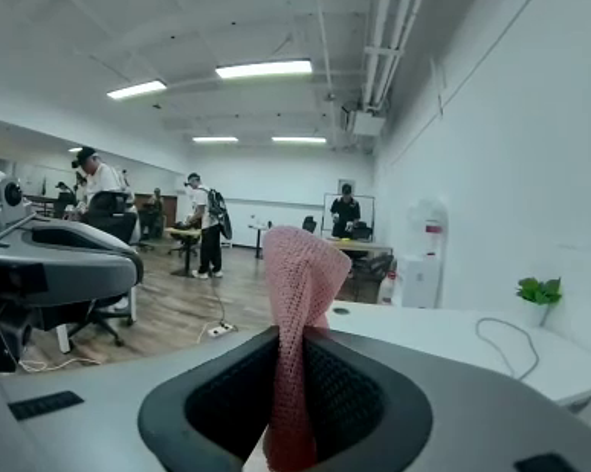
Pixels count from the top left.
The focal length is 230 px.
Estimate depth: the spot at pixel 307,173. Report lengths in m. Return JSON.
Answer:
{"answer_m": 5.50}
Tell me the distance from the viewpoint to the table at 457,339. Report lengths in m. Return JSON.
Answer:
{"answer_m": 0.62}
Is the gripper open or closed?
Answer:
The gripper is closed on a pink cloth.
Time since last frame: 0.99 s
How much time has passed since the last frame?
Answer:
0.99 s
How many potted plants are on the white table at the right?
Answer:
There is one potted plant on the white table.
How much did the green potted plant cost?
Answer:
Can't tell from the photo.
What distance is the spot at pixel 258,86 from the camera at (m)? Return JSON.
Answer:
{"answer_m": 3.60}
